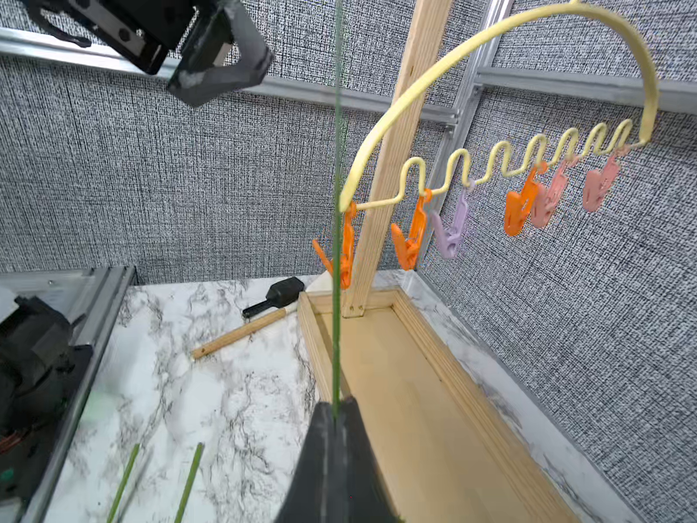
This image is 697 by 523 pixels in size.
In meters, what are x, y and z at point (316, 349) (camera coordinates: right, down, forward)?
(-0.056, 0.139, 0.498)

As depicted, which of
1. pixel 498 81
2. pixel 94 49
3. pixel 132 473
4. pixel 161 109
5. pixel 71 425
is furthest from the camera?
pixel 498 81

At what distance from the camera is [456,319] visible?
724 millimetres

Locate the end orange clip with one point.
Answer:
(347, 253)

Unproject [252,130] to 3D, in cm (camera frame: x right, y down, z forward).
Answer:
(-19.7, -25.0, 58.2)

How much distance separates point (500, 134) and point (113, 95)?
2.457ft

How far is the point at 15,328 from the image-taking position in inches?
11.73

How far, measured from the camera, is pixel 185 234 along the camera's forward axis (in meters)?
0.635

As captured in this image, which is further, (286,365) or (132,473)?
(286,365)

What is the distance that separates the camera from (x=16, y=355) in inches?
11.36

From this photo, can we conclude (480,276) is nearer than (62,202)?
No

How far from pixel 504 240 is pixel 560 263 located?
0.383ft

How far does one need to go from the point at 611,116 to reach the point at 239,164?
657 mm

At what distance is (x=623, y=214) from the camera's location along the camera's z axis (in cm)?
46.7

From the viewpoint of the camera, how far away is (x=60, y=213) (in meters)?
0.532

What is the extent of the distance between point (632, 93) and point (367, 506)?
1.931 ft

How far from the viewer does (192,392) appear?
0.436m

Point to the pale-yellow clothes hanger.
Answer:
[485, 36]

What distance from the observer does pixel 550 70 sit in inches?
21.62
